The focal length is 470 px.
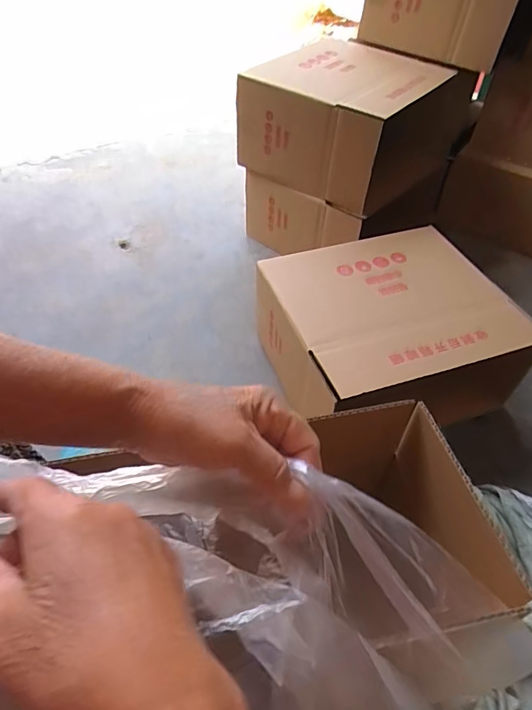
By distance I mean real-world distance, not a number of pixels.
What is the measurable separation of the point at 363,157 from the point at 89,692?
0.925 meters

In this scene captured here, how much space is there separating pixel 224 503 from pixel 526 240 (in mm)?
1146

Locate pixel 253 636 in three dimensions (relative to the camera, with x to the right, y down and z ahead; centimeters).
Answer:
(-0.7, 15.9, 26.4)

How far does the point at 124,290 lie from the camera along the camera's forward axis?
1.119m

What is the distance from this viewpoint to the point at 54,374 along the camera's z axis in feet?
0.885

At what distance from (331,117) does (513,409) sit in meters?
0.647

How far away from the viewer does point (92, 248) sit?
1.183 m

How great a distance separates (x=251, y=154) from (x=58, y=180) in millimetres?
777

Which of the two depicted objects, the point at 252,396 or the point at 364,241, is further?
the point at 364,241

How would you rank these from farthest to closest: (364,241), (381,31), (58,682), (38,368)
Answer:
(381,31)
(364,241)
(38,368)
(58,682)

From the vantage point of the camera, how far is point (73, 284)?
1.130 m

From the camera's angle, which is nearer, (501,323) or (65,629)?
(65,629)

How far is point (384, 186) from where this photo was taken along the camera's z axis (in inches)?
38.28

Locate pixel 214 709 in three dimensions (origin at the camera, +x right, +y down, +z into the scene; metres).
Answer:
(-0.017, 0.116, 0.153)

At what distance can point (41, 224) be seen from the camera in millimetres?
1364

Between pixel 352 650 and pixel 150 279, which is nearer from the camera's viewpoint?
pixel 352 650

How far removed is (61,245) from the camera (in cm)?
126.4

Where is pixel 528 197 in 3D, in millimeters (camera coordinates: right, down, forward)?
(624, -375, 1109)

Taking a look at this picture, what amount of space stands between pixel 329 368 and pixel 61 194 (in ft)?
3.718

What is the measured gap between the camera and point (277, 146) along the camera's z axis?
3.343 feet

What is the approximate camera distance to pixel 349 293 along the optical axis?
794mm

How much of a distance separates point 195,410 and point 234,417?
2.3 cm

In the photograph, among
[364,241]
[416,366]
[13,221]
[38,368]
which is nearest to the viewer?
[38,368]
